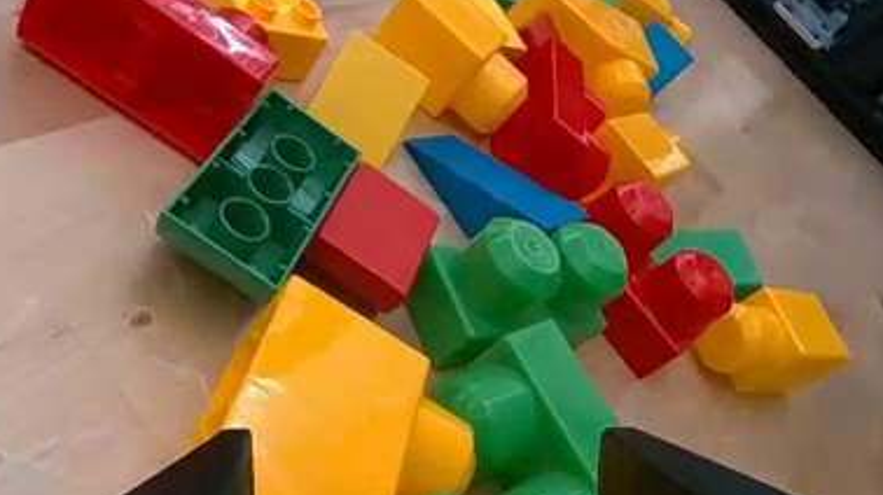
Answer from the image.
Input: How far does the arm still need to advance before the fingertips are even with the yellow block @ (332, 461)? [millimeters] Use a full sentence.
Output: The fingertips would come level with the yellow block @ (332, 461) after a forward move of 34 mm.
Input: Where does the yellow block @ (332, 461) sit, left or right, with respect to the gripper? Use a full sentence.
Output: Relative to my fingers, the yellow block @ (332, 461) is on my left.
